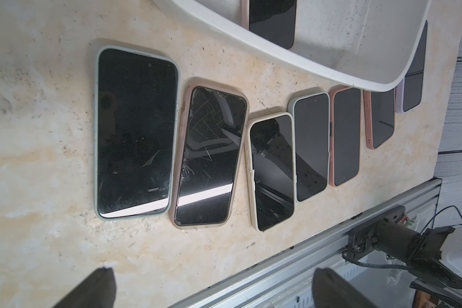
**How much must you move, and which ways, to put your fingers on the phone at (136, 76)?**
6.3 centimetres left / 5.6 centimetres up / 14.2 centimetres forward.

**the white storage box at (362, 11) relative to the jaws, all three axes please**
22.3 centimetres right / 11.7 centimetres up / 29.4 centimetres forward.

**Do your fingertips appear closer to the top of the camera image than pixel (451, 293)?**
Yes.

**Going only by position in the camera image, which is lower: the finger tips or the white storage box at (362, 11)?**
The finger tips.

